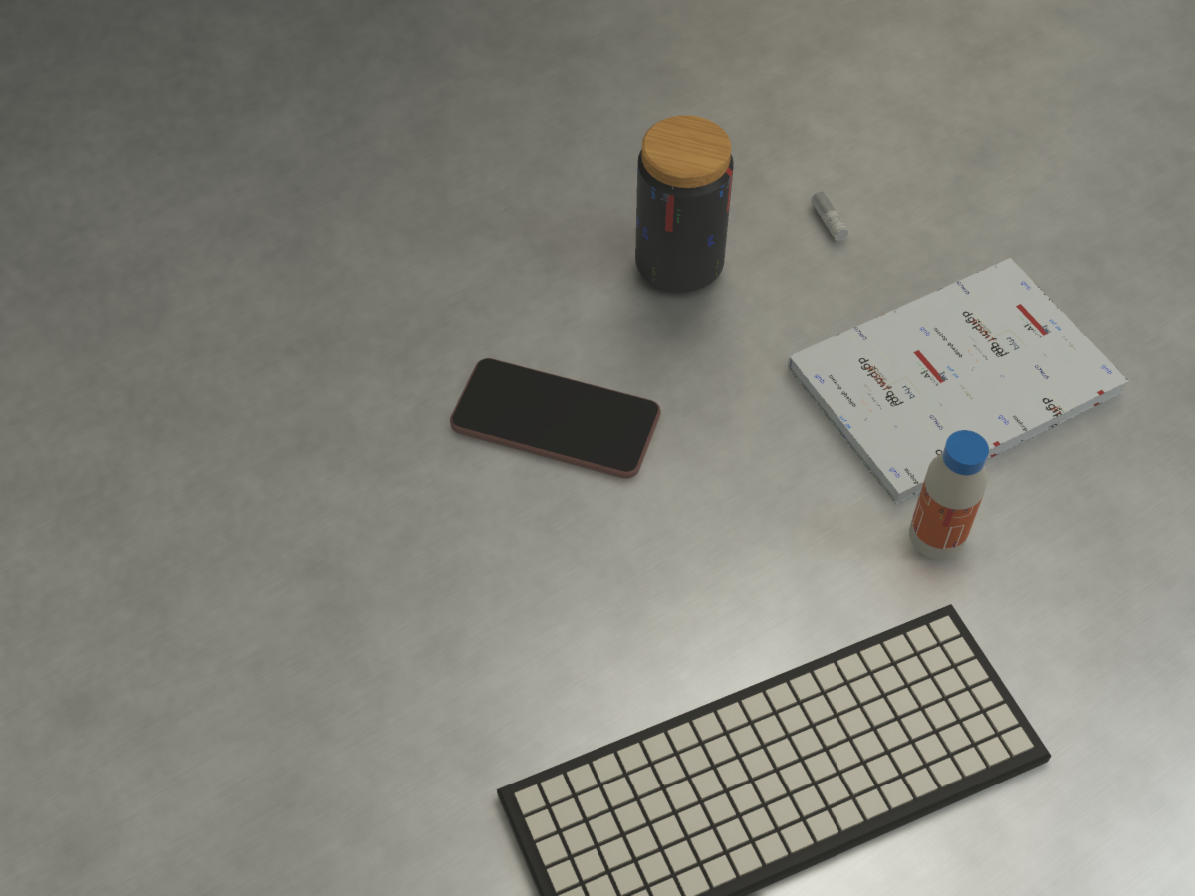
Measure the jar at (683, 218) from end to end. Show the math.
Physical size: about 15.0 cm
Endpoints: (682, 291), (686, 116)
Size in pixels = sqrt((686 - 682)^2 + (291 - 116)^2) = 175 px
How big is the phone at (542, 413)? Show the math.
Physical size: about 15.9 cm
Endpoints: (463, 392), (650, 442)
Size in pixels = sqrt((650 - 463)^2 + (442 - 392)^2) = 194 px
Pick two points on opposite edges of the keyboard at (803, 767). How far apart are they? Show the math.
Physical size: about 35.7 cm
Endpoints: (532, 878), (1004, 686)
Size in pixels = sqrt((1004 - 532)^2 + (878 - 686)^2) = 510 px
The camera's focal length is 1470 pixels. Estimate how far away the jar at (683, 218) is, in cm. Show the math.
Distance from the camera = focal length * physical size / size in pixels = 1470 * 15.0 / 175 = 126.0 cm
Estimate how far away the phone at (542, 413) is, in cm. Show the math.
Distance from the camera = focal length * physical size / size in pixels = 1470 * 15.9 / 194 = 120.5 cm
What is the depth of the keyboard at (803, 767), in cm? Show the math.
Distance from the camera = focal length * physical size / size in pixels = 1470 * 35.7 / 510 = 102.9 cm
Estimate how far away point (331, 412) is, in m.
1.201
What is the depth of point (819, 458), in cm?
117.3
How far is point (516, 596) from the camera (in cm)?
110.0
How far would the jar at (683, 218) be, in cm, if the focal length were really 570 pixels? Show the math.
Distance from the camera = focal length * physical size / size in pixels = 570 * 15.0 / 175 = 48.9 cm
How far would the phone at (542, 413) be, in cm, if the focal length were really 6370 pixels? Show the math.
Distance from the camera = focal length * physical size / size in pixels = 6370 * 15.9 / 194 = 522.1 cm
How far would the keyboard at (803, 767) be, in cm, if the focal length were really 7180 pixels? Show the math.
Distance from the camera = focal length * physical size / size in pixels = 7180 * 35.7 / 510 = 502.6 cm
